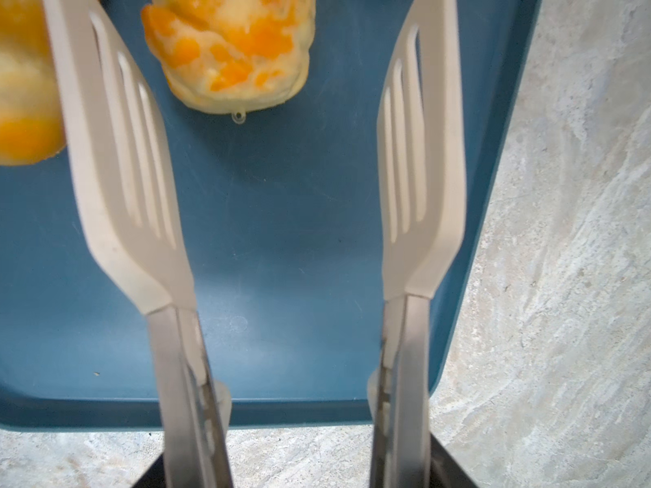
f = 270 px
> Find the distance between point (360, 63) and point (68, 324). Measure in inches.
About 7.6 in
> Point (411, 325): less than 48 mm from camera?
No
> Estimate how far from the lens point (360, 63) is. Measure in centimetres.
About 14.5 cm
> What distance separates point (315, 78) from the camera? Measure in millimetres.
About 140 mm
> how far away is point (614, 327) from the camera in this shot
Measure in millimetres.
About 245 mm
